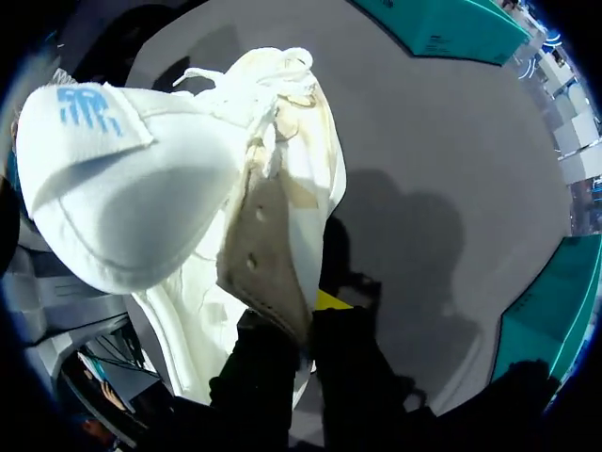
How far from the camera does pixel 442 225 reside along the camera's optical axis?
181 mm

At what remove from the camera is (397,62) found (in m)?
0.200

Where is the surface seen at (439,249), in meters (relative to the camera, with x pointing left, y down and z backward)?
(-0.146, 0.035, -0.180)

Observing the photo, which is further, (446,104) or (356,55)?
(356,55)

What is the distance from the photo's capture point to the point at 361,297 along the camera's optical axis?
0.619 ft

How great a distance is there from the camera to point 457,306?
169 mm

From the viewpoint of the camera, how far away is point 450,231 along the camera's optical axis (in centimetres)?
17.9

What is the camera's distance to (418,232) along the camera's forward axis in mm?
185

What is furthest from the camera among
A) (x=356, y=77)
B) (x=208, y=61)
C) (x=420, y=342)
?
(x=208, y=61)

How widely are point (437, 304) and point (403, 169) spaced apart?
6.26 inches

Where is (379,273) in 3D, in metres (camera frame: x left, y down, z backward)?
(-0.076, 0.058, -0.188)

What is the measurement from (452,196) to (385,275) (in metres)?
0.120

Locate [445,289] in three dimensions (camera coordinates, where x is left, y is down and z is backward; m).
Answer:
(-0.159, 0.082, -0.174)

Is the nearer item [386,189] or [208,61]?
[386,189]

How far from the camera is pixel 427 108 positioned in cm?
19.1

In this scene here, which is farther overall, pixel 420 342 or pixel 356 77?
pixel 356 77

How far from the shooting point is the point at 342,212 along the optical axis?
0.648 ft

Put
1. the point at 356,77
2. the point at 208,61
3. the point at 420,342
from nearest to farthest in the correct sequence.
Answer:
the point at 420,342
the point at 356,77
the point at 208,61

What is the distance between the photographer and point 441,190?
18.4 centimetres

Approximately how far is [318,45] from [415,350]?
1.430ft

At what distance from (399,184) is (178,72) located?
437 mm

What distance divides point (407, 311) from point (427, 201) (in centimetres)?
12.1

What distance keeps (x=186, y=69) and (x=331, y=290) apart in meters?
0.443
